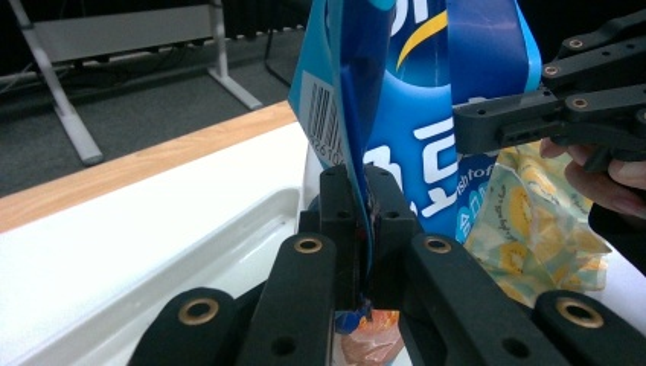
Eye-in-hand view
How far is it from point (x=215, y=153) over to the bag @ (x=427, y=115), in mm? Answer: 343 mm.
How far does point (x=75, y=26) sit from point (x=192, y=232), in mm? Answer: 1460 mm.
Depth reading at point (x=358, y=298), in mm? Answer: 88 mm.
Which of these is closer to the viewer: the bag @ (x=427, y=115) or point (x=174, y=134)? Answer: The bag @ (x=427, y=115).
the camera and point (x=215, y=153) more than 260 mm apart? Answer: Yes.
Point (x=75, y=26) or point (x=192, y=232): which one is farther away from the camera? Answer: Point (x=75, y=26).
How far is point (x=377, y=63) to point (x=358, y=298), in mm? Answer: 60 mm.
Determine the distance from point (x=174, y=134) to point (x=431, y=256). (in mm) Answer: 1533 mm.
